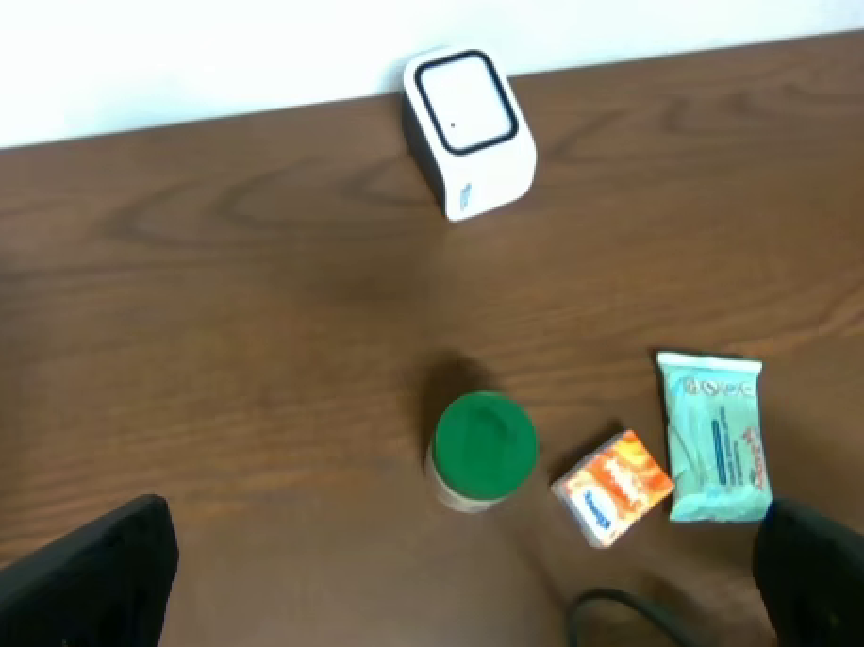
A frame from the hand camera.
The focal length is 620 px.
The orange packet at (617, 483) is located 37.4 centimetres from the end effector's fingertips.
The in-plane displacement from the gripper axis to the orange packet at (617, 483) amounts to 11.3 centimetres right and 23.1 centimetres down.
